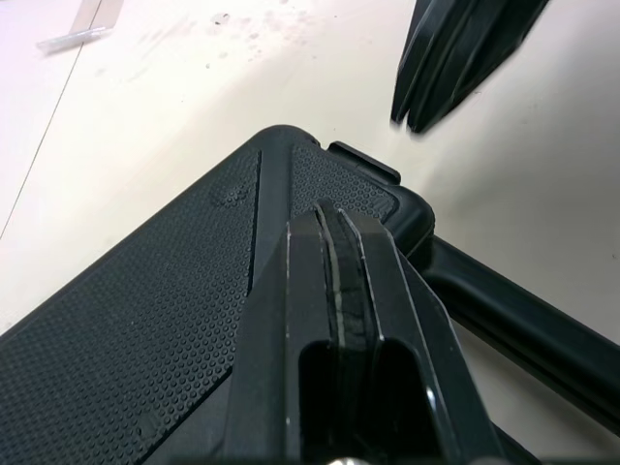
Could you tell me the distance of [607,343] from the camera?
0.108m

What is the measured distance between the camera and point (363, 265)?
0.215 ft

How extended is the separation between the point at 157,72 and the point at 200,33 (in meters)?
0.055

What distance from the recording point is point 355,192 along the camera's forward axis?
4.63 inches

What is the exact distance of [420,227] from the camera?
0.372ft

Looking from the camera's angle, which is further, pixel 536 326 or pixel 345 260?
pixel 536 326

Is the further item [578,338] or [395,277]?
[578,338]

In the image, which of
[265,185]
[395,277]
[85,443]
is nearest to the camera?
[395,277]

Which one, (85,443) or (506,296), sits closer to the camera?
(85,443)

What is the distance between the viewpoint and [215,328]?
92 millimetres

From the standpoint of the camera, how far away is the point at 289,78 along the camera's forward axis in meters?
0.251

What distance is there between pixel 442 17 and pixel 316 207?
0.213 ft

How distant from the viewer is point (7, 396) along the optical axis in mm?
102

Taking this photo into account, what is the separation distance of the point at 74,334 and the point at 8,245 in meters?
0.154

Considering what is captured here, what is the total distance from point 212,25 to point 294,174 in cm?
26.8

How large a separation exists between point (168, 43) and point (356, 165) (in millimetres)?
275

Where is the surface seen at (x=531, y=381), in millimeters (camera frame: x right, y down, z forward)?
(68, 47, 115)

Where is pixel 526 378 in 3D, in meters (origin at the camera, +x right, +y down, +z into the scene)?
(0.067, 0.046, 0.116)

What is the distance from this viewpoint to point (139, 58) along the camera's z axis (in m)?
0.320

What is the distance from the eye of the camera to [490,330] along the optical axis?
12.1 centimetres

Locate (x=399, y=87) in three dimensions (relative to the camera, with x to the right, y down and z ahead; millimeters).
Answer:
(28, -45, 120)

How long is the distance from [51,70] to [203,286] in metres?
0.357

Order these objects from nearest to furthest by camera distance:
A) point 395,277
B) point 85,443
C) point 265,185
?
point 395,277 → point 85,443 → point 265,185
